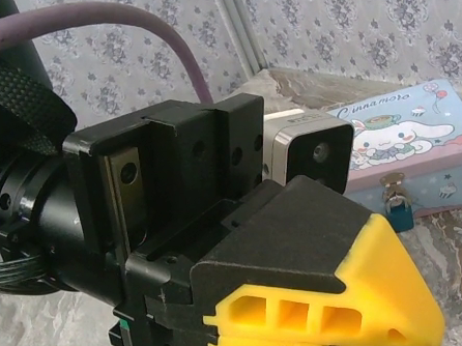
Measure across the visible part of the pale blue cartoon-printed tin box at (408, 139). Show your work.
Physical span ≈ 14.0 cm
Edge pixels: (397, 91), (426, 215)
Span in the image = √((426 − 397)² + (215 − 91)²) = 127 px
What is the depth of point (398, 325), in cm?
10.4
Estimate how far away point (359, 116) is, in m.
0.441
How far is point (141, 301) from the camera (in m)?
0.112
